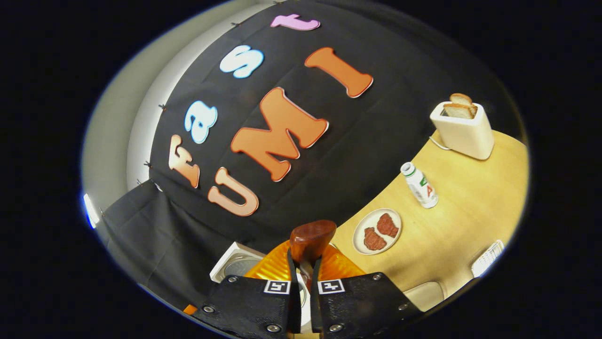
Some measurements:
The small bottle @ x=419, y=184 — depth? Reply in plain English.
The small bottle @ x=419, y=184 is at a depth of 30.0 centimeters.
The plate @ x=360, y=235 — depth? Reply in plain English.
The plate @ x=360, y=235 is at a depth of 51.7 centimeters.
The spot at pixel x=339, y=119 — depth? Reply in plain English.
The spot at pixel x=339, y=119 is at a depth of 56.7 centimeters.
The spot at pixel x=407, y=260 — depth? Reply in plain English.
The spot at pixel x=407, y=260 is at a depth of 27.2 centimeters.
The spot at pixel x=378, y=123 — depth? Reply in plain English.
The spot at pixel x=378, y=123 is at a depth of 55.8 centimeters.
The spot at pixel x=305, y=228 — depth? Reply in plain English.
The spot at pixel x=305, y=228 is at a depth of 10.5 centimeters.
